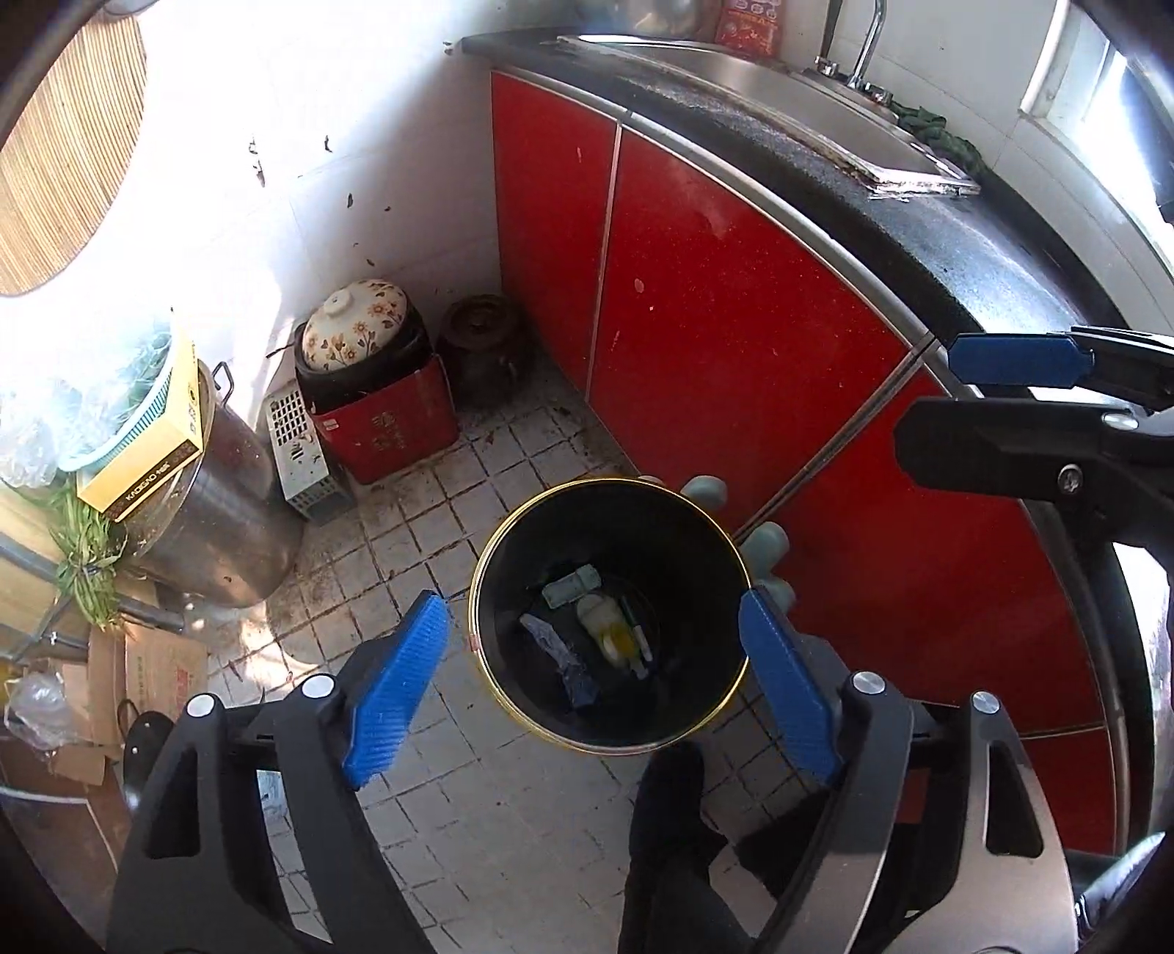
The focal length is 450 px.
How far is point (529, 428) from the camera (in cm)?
102.4
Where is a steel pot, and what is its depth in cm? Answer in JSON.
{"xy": [213, 514], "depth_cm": 56.9}
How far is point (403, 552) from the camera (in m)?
0.879
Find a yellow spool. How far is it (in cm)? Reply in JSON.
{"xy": [611, 626], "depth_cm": 57.1}
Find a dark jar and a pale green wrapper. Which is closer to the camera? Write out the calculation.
Dark jar: at (481, 346), depth ≈ 86.8 cm
Pale green wrapper: at (573, 588), depth ≈ 59.1 cm
Comparison: 59.1 < 86.8
Closer to the camera: pale green wrapper
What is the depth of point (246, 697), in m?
0.685
